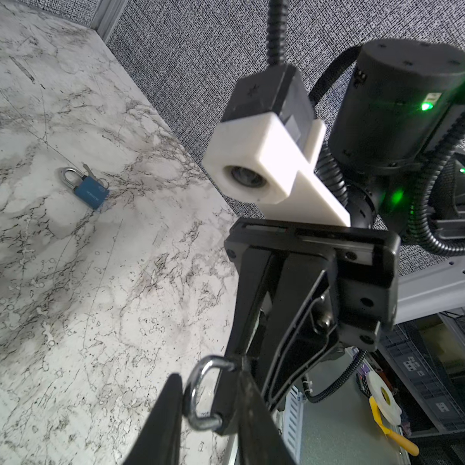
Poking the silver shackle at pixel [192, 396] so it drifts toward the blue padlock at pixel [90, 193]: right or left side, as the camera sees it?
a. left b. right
b
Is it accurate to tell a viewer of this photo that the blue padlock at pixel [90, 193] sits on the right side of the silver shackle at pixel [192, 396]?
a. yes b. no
b
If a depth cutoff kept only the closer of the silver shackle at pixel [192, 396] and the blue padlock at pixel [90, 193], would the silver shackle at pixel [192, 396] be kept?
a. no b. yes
b
